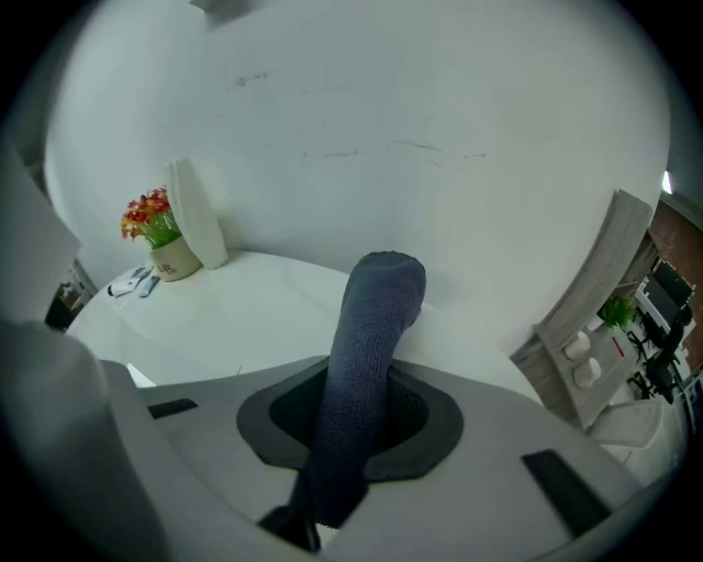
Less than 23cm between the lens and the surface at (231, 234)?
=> no
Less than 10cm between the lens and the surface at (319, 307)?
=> no
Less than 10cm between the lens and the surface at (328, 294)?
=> no
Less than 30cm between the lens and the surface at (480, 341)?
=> yes
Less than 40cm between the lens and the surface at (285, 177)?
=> yes
